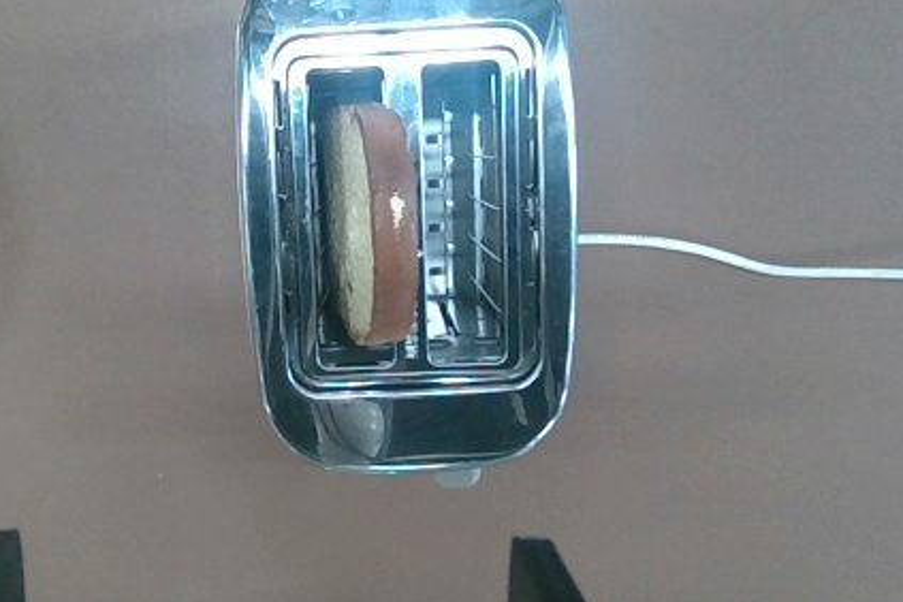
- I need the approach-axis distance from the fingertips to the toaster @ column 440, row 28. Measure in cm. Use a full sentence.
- The approach depth from the fingertips to the toaster @ column 440, row 28 is about 22.1cm.
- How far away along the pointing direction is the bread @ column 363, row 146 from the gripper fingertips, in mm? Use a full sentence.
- The remaining forward travel before the fingers are even with the bread @ column 363, row 146 is 180mm.
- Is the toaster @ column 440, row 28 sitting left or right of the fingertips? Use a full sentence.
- To reach the toaster @ column 440, row 28, the hand has to go right.
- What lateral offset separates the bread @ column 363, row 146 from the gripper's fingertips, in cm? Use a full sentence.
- Measured left/right from the fingertips, the bread @ column 363, row 146 sits 2.6cm right.
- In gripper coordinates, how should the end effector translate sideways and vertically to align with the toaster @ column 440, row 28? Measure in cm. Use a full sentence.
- Aligning the claw with the toaster @ column 440, row 28 in the end effector's frame takes 6.2cm right and 13.6cm up.
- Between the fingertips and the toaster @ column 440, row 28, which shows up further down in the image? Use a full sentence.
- The fingertips are further down in the image.
